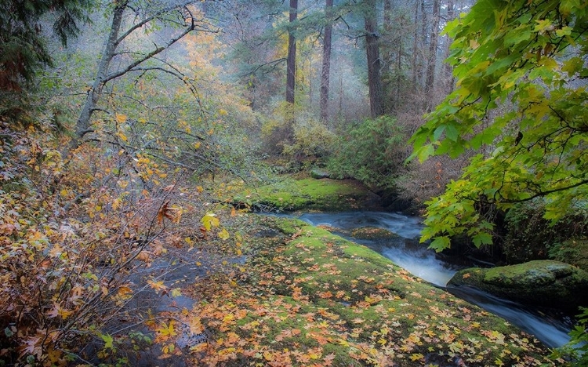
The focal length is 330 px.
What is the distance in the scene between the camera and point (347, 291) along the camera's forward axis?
244 inches

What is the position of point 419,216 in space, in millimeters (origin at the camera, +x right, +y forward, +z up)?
(4875, 12742, -1261)

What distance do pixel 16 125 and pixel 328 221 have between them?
33.4ft

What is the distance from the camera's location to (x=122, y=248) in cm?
359

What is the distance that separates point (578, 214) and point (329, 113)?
15174 mm

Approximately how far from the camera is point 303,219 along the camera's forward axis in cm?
1305

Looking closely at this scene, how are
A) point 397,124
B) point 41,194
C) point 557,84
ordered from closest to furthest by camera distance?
point 557,84
point 41,194
point 397,124

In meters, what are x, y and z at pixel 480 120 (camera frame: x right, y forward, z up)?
(1.17, 2.06, 0.40)

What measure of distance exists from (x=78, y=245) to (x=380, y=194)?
43.4 ft

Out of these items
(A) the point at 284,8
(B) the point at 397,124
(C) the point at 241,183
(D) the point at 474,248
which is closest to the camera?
(C) the point at 241,183

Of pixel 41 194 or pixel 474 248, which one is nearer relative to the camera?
pixel 41 194

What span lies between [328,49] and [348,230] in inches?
478

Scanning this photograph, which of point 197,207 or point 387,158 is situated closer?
point 197,207

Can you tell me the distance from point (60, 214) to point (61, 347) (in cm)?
182

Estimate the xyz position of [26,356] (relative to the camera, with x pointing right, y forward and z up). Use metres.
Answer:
(-2.53, 3.10, -1.63)

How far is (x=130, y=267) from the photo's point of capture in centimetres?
396

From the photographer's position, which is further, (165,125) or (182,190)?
(165,125)

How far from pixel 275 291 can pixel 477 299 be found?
427 cm

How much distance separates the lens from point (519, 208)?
8398 mm

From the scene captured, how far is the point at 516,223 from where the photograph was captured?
8.35m

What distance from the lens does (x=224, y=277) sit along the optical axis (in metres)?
6.62

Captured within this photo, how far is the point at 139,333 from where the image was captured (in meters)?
3.76

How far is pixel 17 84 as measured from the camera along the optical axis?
180 inches
